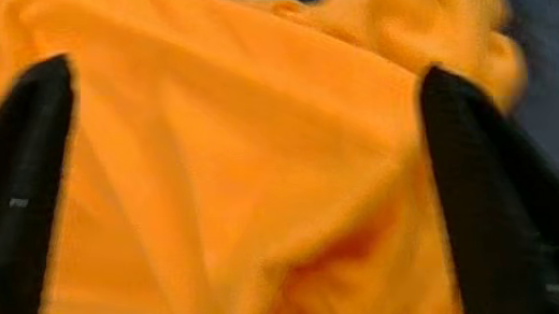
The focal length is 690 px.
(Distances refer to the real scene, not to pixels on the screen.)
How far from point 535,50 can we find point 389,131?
60 millimetres

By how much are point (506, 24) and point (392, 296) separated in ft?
0.307

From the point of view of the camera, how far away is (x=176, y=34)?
0.740ft

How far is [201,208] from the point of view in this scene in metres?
0.229

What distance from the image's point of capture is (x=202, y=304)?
0.229 m

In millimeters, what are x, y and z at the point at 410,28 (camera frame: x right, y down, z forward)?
(38, -38, 208)

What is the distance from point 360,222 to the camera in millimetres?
211

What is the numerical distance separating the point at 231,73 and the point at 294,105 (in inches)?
0.90

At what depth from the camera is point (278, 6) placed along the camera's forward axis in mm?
236

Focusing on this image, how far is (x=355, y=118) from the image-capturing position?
0.205 metres

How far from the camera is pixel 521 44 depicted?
227 millimetres

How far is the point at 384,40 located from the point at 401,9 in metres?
0.010

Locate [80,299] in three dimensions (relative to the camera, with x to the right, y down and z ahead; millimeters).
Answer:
(-83, 59, 283)

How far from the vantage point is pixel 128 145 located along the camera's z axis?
24.1cm

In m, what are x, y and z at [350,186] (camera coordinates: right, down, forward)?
(0.020, 0.008, 0.204)

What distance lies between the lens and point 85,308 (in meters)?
0.283

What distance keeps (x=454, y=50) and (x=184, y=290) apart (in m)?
0.115

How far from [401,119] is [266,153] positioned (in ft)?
0.145
